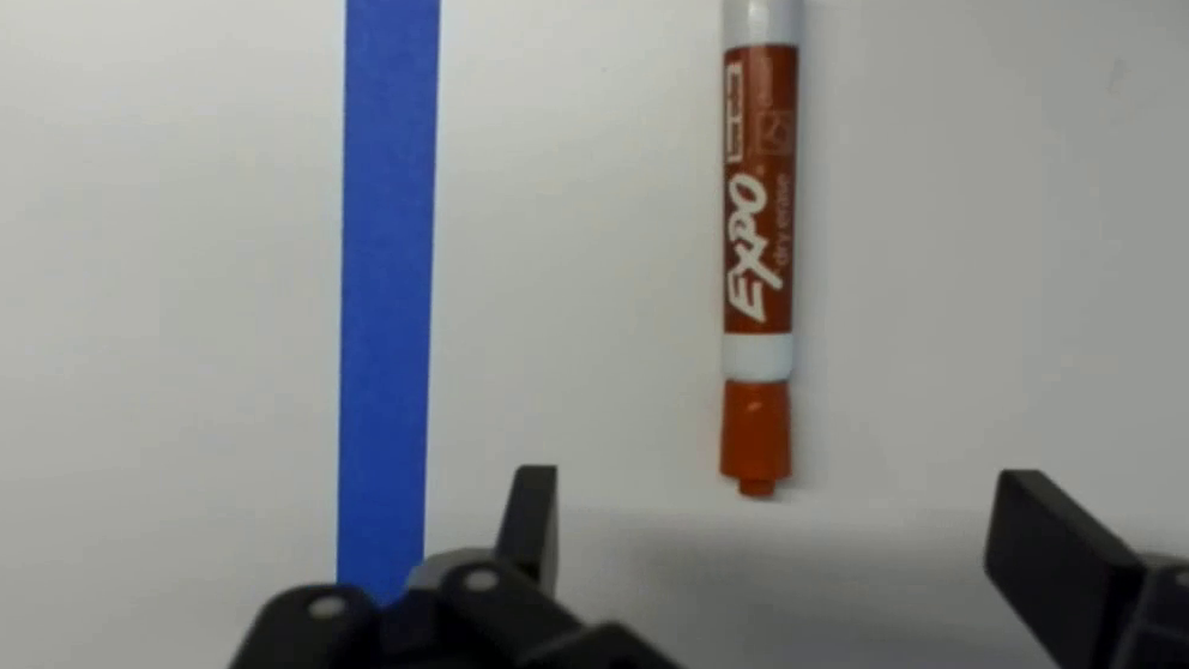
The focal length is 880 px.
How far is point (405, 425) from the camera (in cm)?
23.4
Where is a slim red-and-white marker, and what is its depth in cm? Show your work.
Position in the image: (759, 235)
Edges: (724, 235), (795, 235)
Span in the image = 795 - 724 = 71 px
Physical span ≈ 1.7 cm
Distance from the camera = focal length × physical span / span in the image = 880 × 1.7 / 71 = 21.1 cm
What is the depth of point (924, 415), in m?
0.222
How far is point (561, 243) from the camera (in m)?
0.223
